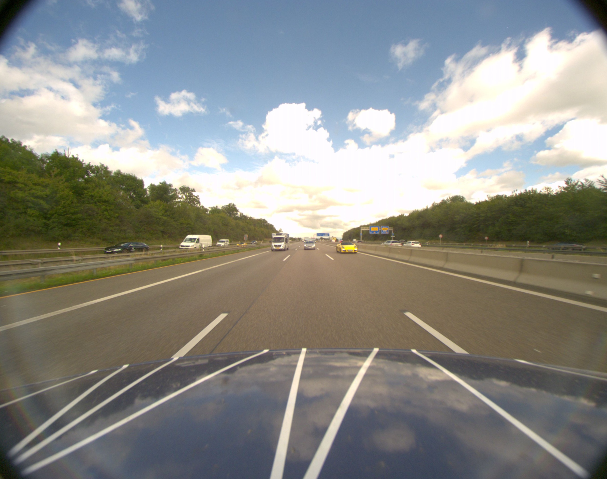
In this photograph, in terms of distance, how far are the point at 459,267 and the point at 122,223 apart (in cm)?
4030

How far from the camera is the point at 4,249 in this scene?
17.6 metres

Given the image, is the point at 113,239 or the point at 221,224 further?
the point at 221,224

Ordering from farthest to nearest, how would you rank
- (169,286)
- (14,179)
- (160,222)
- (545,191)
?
(545,191)
(160,222)
(14,179)
(169,286)

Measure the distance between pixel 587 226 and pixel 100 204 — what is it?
254ft

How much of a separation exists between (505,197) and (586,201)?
83.7ft

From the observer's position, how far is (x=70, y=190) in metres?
24.3

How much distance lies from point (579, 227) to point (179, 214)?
7870 centimetres

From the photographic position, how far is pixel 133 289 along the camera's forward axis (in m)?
7.73

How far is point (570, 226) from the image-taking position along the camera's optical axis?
38482 millimetres

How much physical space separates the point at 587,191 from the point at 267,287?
2434 inches

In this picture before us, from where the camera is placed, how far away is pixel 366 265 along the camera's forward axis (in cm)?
1313

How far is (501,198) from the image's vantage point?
6119 cm

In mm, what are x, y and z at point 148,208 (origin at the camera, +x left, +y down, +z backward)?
(28097, -6098, -38345)

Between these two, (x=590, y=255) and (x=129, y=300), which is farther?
(x=590, y=255)

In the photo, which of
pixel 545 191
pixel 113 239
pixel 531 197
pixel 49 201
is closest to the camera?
pixel 49 201

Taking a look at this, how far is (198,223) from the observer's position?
54.1 m

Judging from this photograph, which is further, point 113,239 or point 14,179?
point 113,239

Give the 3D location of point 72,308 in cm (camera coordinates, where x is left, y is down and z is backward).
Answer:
(615, 177, -566)

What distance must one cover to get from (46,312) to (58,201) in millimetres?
27494

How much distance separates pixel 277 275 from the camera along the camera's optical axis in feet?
33.0

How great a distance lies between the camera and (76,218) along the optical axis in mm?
24312

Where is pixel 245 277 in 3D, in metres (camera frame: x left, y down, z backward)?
(2.73, 1.63, -9.84)
